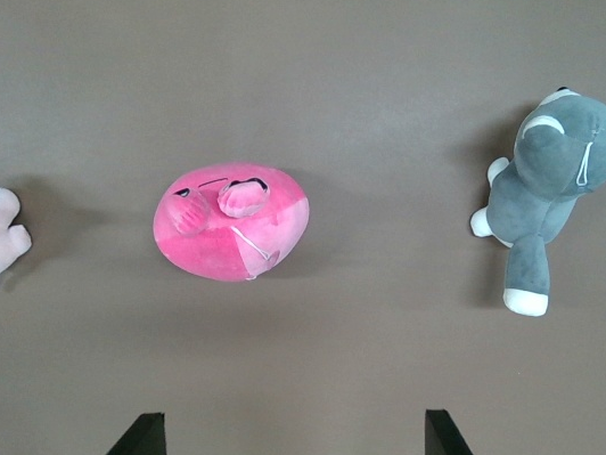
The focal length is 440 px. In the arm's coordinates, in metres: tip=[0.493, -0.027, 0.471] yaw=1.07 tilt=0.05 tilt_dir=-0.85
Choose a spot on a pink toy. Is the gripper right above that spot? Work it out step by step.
Pink toy: at (229, 219)
Going straight down, the gripper lands at: (320, 245)
Gap right in the image: about -0.094 m
Gap up in the image: about 0.050 m
Image right, in the arm's axes = (cos(yaw), sin(yaw)) = (cos(1.07), sin(1.07)) = (0.480, 0.877)
Image up, in the arm's axes = (-sin(yaw), cos(yaw)) = (-0.877, 0.480)
Move = gap right * image right + gap up * image up = -0.094 * (0.480, 0.877) + 0.050 * (-0.877, 0.480) = (-0.089, -0.058) m
Target = tip + move = (0.493, -0.027) + (-0.089, -0.058) = (0.404, -0.085) m
Length of the move = sqrt((-0.089)^2 + (-0.058)^2) = 0.106 m
Lined up (within 0.02 m)? 0.106 >= 0.02, so no
